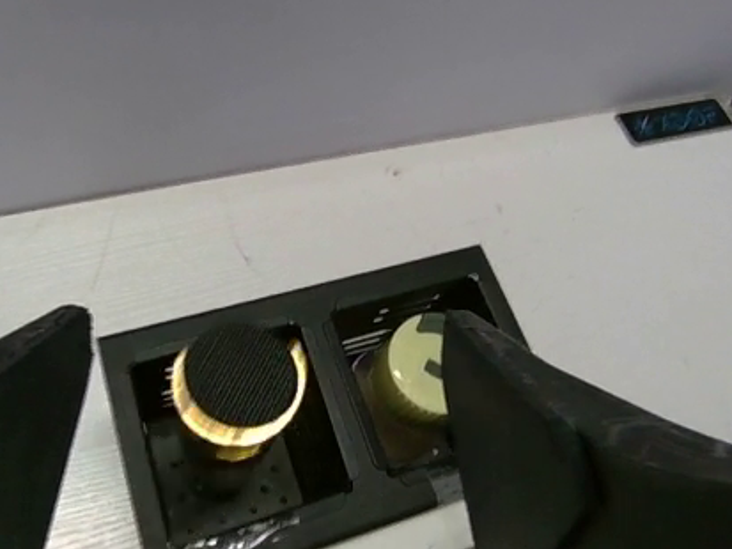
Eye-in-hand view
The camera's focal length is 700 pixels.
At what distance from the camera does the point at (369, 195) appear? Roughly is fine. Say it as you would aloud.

fifty centimetres

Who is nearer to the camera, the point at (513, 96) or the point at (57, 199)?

the point at (57, 199)

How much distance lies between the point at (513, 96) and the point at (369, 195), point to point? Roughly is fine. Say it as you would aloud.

thirteen centimetres

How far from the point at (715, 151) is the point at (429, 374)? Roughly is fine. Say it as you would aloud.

forty-two centimetres

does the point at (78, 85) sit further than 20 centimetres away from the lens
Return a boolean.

true

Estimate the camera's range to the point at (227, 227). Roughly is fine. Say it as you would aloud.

forty-seven centimetres

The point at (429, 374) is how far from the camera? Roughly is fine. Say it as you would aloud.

thirty-one centimetres

